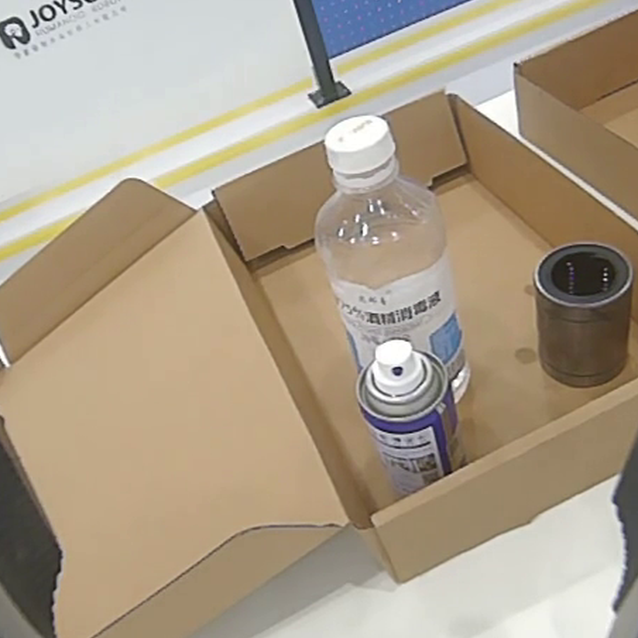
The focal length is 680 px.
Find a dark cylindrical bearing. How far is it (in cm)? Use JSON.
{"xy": [585, 311], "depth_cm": 35.1}
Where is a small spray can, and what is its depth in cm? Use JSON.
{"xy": [410, 422], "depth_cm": 30.6}
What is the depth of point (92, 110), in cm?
234.1
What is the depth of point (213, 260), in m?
0.47
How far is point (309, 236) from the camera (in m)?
0.55
